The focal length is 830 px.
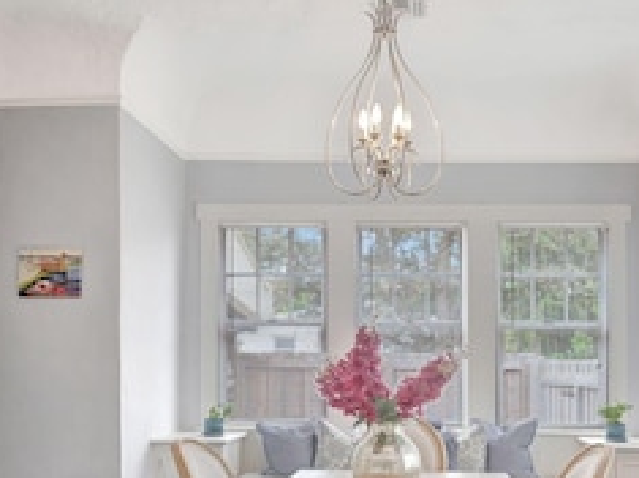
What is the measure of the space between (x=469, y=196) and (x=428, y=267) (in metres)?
0.53

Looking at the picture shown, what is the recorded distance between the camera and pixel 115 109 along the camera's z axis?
462 cm

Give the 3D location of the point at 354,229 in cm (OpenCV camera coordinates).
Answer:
(24, -4, 558)

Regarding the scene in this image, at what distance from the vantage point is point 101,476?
4338 millimetres

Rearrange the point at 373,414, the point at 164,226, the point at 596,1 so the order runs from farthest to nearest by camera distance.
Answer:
1. the point at 164,226
2. the point at 596,1
3. the point at 373,414

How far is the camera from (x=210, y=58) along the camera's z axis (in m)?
5.12

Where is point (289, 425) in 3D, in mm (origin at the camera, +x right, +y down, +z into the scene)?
(-184, 1188, 5186)

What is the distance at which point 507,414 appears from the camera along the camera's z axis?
17.5 feet

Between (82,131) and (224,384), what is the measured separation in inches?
73.4

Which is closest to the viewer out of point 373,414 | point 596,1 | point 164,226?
point 373,414

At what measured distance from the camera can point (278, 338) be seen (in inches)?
219

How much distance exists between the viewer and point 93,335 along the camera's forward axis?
4447mm

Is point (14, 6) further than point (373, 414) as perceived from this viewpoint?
Yes

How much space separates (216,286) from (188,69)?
1355mm

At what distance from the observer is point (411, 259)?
18.3 feet

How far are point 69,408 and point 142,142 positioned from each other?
5.13 feet

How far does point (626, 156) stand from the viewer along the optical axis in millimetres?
5472

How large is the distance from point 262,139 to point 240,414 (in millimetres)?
1818

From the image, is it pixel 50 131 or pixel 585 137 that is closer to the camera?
pixel 50 131

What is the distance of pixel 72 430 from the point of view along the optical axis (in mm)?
4369

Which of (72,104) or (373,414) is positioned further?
(72,104)

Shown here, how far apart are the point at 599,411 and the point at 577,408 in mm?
153

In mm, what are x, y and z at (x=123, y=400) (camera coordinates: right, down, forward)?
(-1033, 873, 4431)
